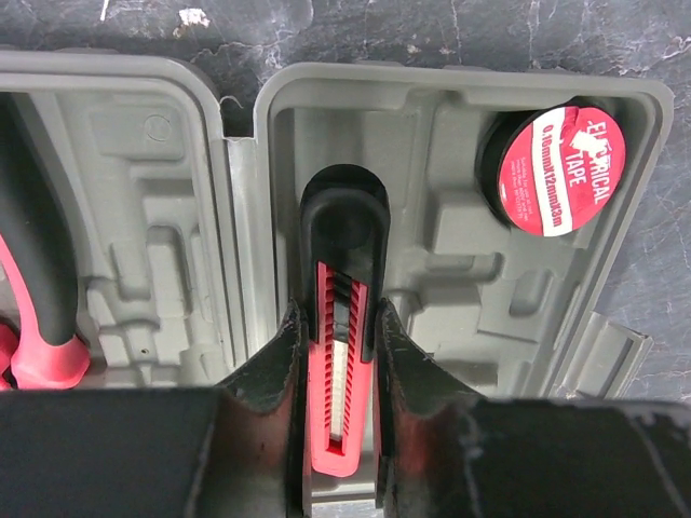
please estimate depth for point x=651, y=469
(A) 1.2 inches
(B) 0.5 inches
(A) 1.2 inches
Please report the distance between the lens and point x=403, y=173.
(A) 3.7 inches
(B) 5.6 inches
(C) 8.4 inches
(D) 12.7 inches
(B) 5.6 inches
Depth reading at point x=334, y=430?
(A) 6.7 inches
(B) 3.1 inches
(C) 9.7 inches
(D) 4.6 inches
(A) 6.7 inches
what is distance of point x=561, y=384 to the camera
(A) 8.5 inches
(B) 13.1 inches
(A) 8.5 inches
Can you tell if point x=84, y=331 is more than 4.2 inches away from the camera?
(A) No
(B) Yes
(B) Yes
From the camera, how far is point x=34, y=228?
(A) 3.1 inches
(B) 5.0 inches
(B) 5.0 inches
